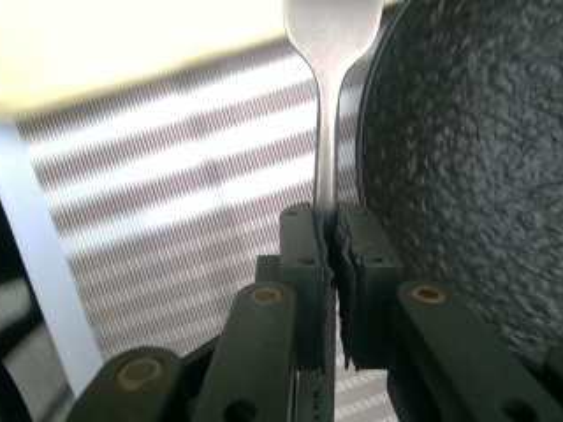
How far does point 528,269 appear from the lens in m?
0.181

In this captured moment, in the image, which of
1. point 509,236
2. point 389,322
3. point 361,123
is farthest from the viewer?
point 509,236

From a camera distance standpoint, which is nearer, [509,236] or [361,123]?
[361,123]

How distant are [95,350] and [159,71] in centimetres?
13.7

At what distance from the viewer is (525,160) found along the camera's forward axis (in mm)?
177

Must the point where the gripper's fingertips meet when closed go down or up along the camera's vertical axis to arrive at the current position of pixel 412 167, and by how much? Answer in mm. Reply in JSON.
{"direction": "up", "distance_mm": 26}

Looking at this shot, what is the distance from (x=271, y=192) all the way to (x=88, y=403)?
0.140 metres

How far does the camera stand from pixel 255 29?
0.176 m

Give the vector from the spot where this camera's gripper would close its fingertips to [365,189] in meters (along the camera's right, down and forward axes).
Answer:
(0.024, -0.016, 0.049)

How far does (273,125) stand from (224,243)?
0.200ft

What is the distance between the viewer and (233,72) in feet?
0.584

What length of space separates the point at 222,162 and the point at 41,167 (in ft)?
0.273

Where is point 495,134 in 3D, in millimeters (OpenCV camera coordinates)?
(99, -36, 175)

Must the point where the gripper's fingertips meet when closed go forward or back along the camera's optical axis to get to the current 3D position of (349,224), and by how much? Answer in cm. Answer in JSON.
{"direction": "back", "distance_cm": 2.1}

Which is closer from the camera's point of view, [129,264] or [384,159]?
[384,159]

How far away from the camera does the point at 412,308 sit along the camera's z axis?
66 mm

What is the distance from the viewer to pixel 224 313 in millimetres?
189

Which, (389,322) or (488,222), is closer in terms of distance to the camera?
(389,322)

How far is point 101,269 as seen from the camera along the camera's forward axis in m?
0.184

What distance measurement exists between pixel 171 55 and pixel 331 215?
0.396 feet

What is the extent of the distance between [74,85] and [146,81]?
1.27 inches

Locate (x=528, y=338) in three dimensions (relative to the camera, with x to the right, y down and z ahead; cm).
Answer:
(12.0, 6.2, 18.2)

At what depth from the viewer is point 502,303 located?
0.590 ft

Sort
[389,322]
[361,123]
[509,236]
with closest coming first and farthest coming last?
[389,322], [361,123], [509,236]

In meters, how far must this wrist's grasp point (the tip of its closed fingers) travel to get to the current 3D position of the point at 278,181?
0.075

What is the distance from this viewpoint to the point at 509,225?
17.9 cm

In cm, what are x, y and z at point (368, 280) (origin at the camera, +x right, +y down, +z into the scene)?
(1.7, 1.4, 7.5)
